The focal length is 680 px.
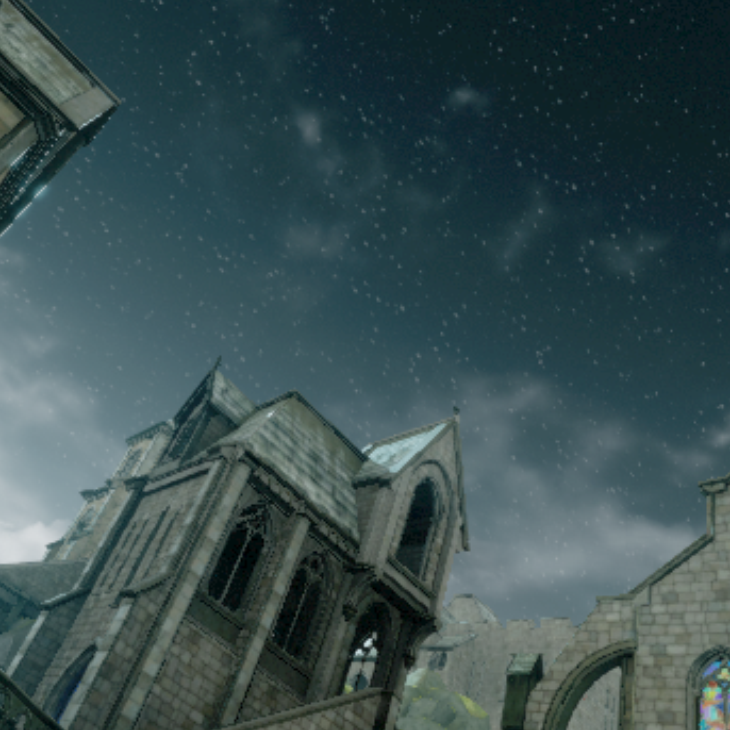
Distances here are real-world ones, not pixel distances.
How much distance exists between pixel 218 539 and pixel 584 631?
16.2 metres

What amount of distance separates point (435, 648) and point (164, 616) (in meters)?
46.4

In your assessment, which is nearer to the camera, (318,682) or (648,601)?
(318,682)

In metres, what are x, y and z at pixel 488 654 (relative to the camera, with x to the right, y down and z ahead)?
(10.27, 25.52, 60.43)

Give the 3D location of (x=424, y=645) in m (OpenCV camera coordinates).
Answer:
(4.97, 25.60, 61.50)

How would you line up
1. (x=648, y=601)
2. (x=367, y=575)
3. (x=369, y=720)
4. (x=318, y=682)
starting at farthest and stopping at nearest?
(x=648, y=601) > (x=367, y=575) > (x=318, y=682) > (x=369, y=720)

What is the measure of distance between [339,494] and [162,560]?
28.5 feet

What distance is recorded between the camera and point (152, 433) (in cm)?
4976

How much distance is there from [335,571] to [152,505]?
7883mm

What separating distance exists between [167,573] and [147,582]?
75 centimetres

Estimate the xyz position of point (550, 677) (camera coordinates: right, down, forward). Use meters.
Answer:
(7.22, 12.80, 28.41)

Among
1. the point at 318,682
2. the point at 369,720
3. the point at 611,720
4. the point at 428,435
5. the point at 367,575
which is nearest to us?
the point at 369,720

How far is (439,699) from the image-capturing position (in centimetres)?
4761

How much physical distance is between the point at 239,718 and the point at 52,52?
2143 centimetres

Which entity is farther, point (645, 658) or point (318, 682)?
point (645, 658)

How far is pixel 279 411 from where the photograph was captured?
28.9 m

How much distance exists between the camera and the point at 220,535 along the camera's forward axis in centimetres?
2206

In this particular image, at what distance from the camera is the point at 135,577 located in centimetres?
2299

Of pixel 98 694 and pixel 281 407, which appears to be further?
pixel 281 407

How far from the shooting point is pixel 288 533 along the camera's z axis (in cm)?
2455

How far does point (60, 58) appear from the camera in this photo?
2017 cm

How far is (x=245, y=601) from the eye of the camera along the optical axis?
74.7 ft

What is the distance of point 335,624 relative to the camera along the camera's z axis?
2505 centimetres
